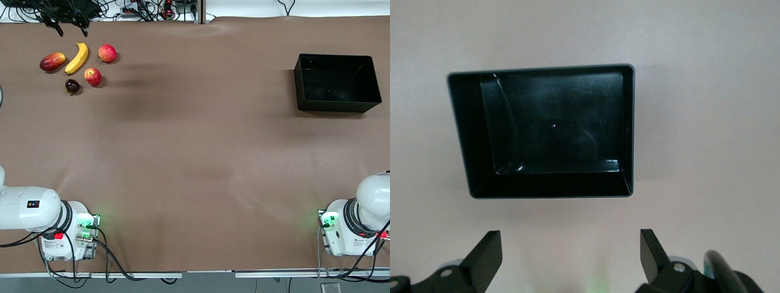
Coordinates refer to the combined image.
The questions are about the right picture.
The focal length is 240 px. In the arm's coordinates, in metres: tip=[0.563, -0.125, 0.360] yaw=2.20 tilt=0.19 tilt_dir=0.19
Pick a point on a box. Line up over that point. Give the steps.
Box: at (629, 129)
Going straight down, the gripper lands at: (592, 127)
Offset right in the picture ≈ 0.071 m
Offset up in the picture ≈ 0.009 m
Picture right, in the arm's axes = (cos(yaw), sin(yaw)) = (cos(2.20), sin(2.20)) = (-0.589, 0.808)
Picture up, in the arm's axes = (-sin(yaw), cos(yaw)) = (-0.808, -0.589)
Move = offset right × picture right + offset up × picture up = 0.071 × (-0.589, 0.808) + 0.009 × (-0.808, -0.589) = (-0.049, 0.052) m
Target = tip + move = (0.563, -0.125) + (-0.049, 0.052) = (0.514, -0.073) m
Distance to move = √((-0.049)² + 0.052²) = 0.071 m
Lined up before moving (within 0.02 m)? 0.071 ≥ 0.02, so no
